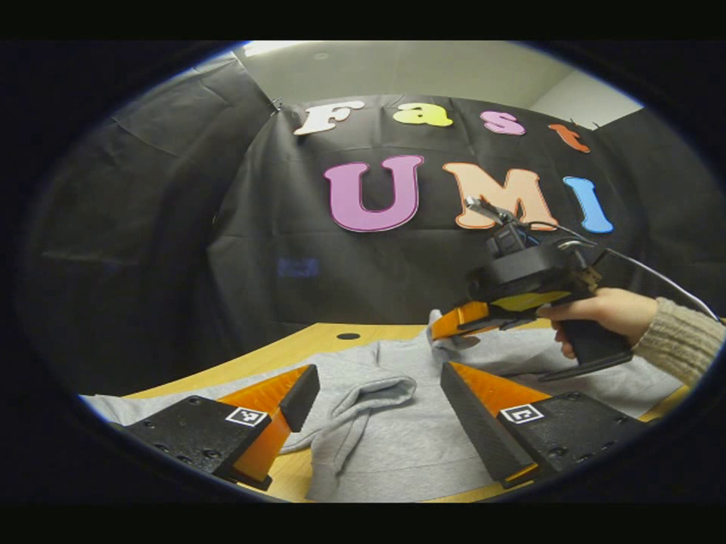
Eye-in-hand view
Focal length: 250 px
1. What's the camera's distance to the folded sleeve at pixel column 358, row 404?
19.0 cm
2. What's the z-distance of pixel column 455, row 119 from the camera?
64.8 cm
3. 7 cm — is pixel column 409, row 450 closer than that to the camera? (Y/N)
N
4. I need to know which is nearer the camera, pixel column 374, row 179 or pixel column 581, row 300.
pixel column 581, row 300
